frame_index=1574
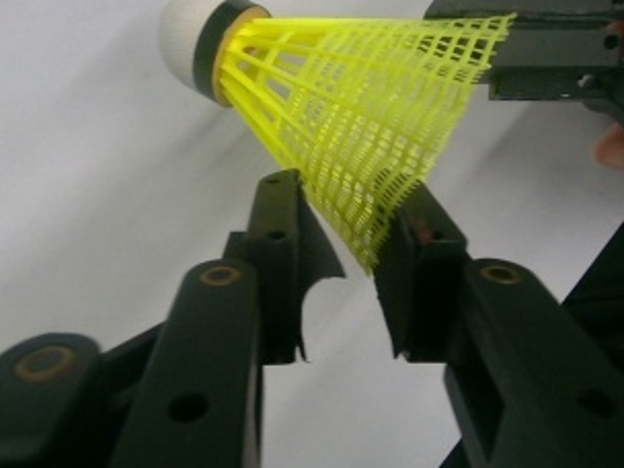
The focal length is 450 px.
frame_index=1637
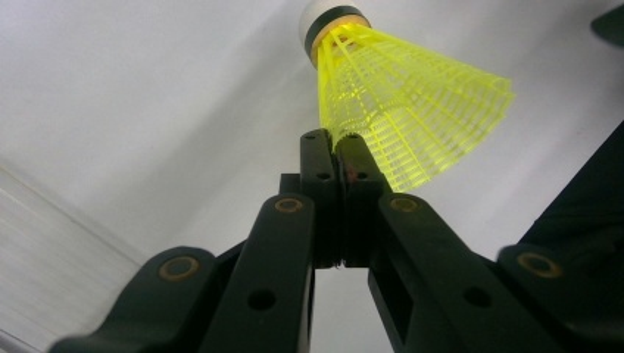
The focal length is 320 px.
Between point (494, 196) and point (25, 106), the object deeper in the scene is point (494, 196).
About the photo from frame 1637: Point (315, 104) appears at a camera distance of 167 millimetres.
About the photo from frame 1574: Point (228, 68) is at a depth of 126 millimetres.
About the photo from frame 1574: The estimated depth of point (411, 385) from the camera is 197 millimetres.
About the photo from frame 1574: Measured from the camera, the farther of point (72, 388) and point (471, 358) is point (471, 358).
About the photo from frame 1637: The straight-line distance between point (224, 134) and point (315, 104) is 49 millimetres.
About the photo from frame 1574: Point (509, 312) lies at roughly 68 millimetres from the camera.
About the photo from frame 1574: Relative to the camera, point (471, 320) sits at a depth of 74 millimetres.
